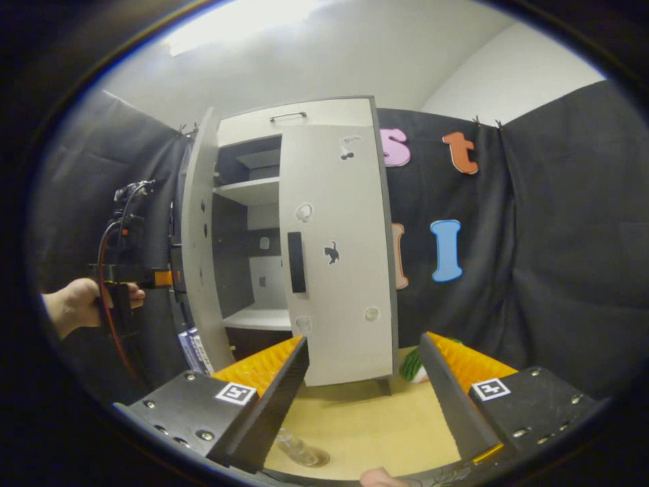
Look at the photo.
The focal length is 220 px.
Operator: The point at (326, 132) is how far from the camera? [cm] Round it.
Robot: That's 50 cm.
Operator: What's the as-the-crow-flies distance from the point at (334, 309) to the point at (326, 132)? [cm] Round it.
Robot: That's roughly 52 cm.
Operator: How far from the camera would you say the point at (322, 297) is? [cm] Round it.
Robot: It's 52 cm away.
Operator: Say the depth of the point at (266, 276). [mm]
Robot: The point at (266, 276) sits about 785 mm away.
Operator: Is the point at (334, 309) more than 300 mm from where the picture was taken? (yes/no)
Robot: Yes.
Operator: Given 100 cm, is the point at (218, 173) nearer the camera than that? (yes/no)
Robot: Yes.
